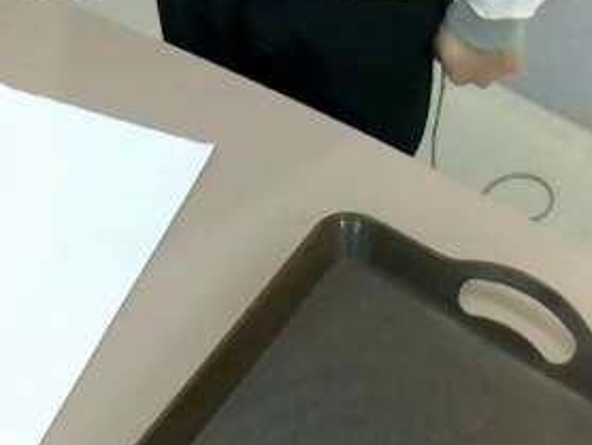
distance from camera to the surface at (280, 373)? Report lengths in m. Estimated at 0.47 m.
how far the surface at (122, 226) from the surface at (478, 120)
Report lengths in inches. I get 55 in.
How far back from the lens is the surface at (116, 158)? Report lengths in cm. 56 cm or so.
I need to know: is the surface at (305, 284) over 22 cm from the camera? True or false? True
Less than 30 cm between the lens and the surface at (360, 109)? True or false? False
